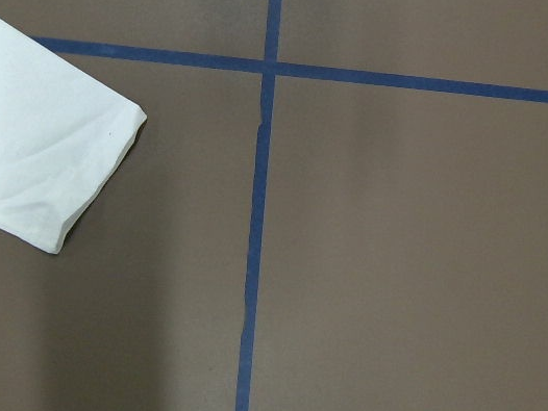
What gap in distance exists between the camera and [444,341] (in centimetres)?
37.8

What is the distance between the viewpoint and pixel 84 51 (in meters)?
0.360

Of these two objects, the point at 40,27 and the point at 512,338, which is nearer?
the point at 40,27

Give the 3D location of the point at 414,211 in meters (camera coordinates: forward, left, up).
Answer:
(0.377, -0.111, -0.005)

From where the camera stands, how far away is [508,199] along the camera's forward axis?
0.382 metres

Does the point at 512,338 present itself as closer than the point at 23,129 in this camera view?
No

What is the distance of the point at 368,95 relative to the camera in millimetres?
374

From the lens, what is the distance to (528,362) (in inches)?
15.04

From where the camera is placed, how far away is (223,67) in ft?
1.204

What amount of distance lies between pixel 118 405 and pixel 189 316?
0.082 meters

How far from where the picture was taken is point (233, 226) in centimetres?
36.7

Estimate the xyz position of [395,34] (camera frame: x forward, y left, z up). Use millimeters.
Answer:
(376, -96, 135)

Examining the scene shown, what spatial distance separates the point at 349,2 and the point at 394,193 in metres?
0.153

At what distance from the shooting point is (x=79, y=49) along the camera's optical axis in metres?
0.360

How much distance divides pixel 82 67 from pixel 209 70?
0.304 feet

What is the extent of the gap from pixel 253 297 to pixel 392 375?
0.125 meters

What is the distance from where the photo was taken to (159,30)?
1.194 feet

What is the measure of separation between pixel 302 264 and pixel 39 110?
225mm

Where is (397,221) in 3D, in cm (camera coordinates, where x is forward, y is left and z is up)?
(37.6, -9.7, -1.2)

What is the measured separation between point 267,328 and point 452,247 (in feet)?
0.524
